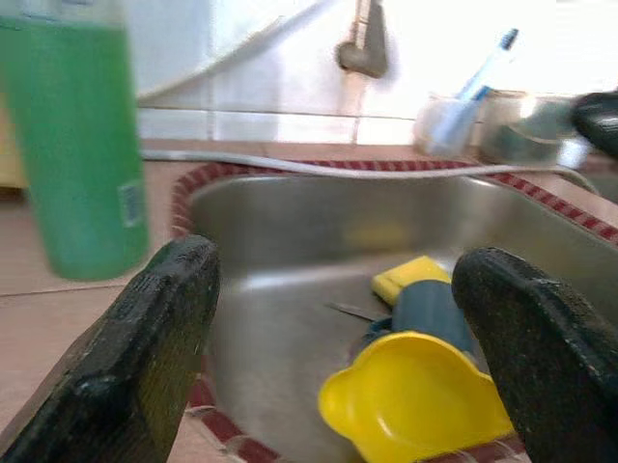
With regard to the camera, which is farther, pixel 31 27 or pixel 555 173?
pixel 555 173

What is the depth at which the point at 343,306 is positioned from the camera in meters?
0.474

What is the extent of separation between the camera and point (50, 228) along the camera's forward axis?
209mm

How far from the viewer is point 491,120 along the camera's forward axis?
491 mm

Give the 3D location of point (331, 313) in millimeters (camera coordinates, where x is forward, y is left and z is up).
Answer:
(465, -24, -101)

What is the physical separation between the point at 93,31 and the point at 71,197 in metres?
0.081

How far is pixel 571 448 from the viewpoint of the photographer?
6.3 cm

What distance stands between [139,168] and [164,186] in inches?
4.97

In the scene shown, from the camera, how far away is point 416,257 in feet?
1.755

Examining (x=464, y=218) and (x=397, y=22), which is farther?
(x=464, y=218)

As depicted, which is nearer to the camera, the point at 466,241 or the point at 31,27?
the point at 31,27

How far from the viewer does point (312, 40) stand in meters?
0.447

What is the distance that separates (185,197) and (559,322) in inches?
12.75

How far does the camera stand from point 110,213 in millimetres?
213

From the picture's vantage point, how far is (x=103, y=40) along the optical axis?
17.8 centimetres

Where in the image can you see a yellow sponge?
[406, 277]

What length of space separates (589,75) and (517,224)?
0.746 ft

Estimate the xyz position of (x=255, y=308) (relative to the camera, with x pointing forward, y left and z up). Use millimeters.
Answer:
(445, 64, -91)
